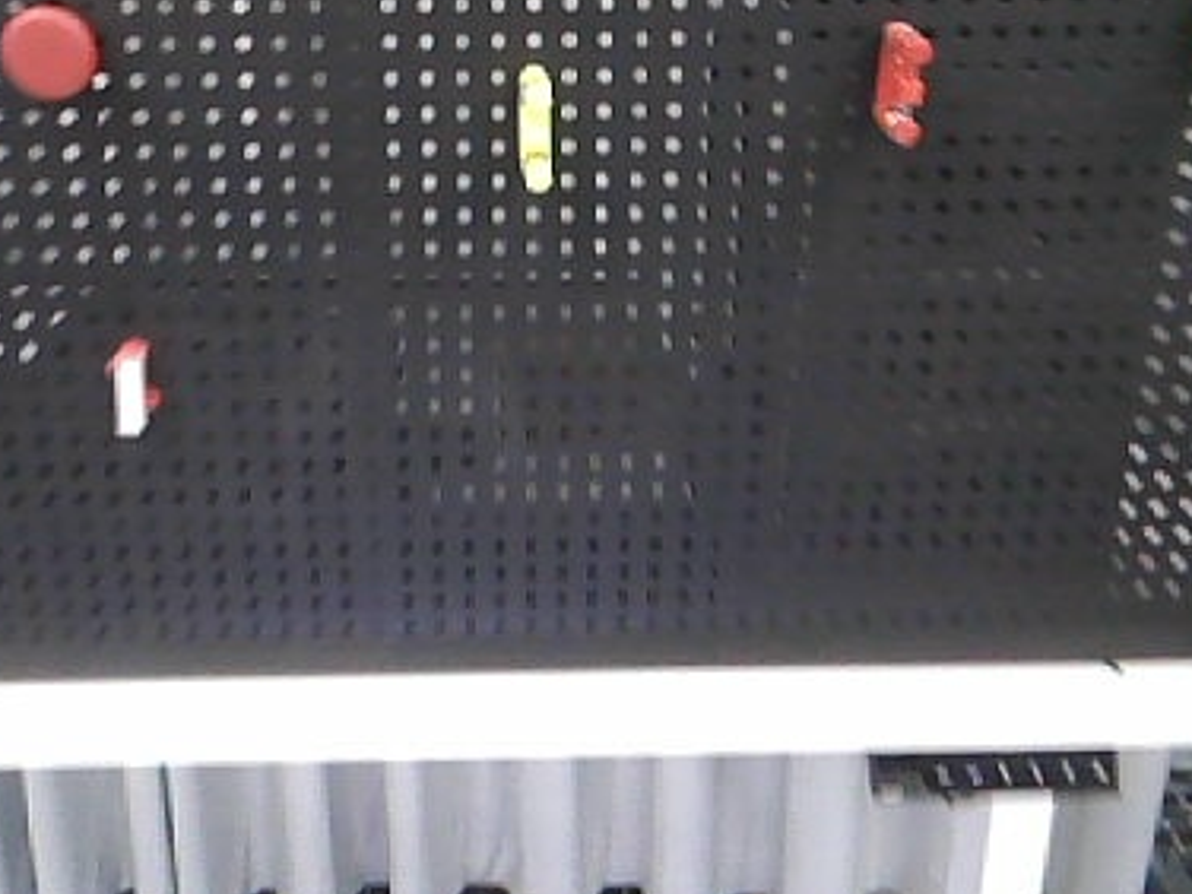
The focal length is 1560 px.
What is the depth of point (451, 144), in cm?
71.2
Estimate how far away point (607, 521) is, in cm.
79.5
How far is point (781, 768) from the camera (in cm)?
176.8
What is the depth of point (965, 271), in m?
0.74
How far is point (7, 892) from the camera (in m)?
1.78
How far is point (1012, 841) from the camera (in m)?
1.19
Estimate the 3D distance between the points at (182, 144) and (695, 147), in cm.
23.3
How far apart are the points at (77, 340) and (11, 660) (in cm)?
19.3
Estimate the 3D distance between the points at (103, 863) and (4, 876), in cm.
10.9
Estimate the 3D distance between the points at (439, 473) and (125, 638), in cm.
19.2
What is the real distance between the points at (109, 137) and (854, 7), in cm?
33.8
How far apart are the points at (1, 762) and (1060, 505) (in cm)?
127.3
